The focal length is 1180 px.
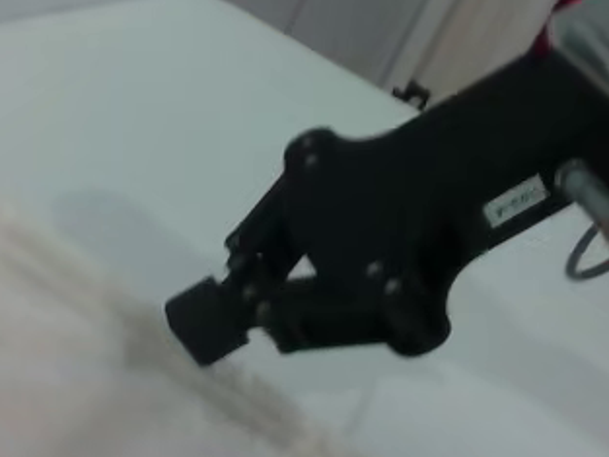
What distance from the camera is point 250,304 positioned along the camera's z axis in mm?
346

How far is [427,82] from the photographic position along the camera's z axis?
2527mm

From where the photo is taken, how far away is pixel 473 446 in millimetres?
419

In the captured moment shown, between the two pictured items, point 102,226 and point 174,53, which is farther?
point 174,53

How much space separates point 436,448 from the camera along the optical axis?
40.7 centimetres

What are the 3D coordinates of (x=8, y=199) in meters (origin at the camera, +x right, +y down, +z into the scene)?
(-0.106, -0.010, 0.420)

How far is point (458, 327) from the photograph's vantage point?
49.6 cm

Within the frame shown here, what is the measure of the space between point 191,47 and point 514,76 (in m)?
0.343

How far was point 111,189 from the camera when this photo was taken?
1.526 ft

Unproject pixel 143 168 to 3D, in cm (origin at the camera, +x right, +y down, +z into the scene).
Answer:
(-6.8, -2.5, 49.6)

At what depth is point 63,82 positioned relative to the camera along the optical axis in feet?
1.766

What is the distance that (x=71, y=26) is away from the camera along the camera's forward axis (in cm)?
60.3

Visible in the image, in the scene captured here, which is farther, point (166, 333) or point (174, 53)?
point (174, 53)

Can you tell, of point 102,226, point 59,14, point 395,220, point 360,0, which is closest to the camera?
point 395,220

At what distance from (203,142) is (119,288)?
162 millimetres

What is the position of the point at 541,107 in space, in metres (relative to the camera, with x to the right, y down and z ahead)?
(0.065, -0.033, 0.331)

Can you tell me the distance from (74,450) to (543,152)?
150 millimetres

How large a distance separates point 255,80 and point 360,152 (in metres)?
0.319

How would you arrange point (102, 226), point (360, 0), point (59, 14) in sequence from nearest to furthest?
point (102, 226)
point (59, 14)
point (360, 0)

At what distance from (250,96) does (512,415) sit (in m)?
0.249

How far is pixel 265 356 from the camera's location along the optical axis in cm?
40.6

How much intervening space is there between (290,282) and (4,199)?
0.436 ft
